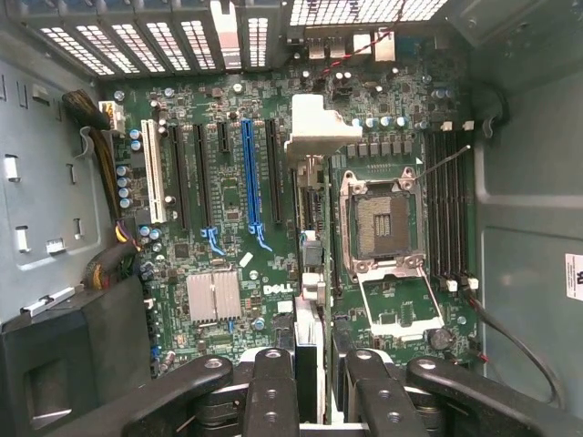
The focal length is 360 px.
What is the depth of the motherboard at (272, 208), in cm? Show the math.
True size ≈ 31.4 cm
Edges: (126, 217), (472, 198)
Apparent size = √((472 − 126)² + (217 − 198)²) = 347 px
Depth = focal length × true size / apparent size = 360 × 31.4 / 347 = 32.6 cm
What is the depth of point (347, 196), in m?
0.324
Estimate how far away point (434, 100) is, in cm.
32.6
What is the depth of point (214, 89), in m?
0.308
